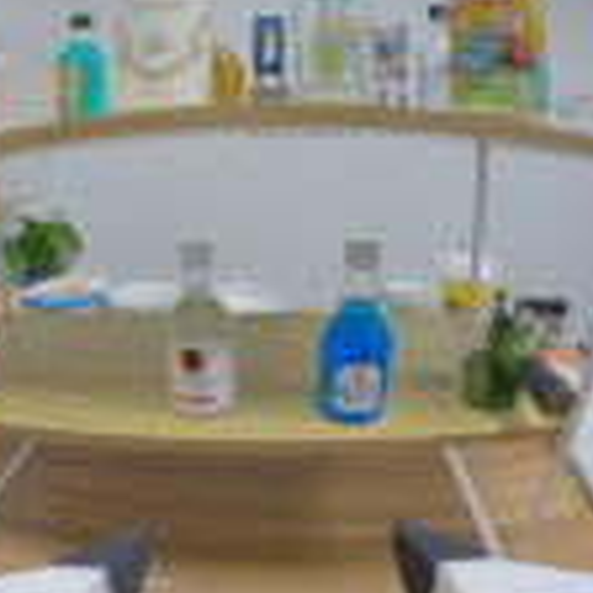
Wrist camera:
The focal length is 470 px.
What is the distance between the camera and the spot at (415, 161)? In m, please.
~2.00m
How far does the camera sit from the spot at (299, 579)? In m, please.
~0.31m
Between the spot at (436, 299) and the spot at (431, 272), what's the distance? In m, please.
~1.54m
The spot at (230, 426) is how far from the camera? In m, please.
~0.25m
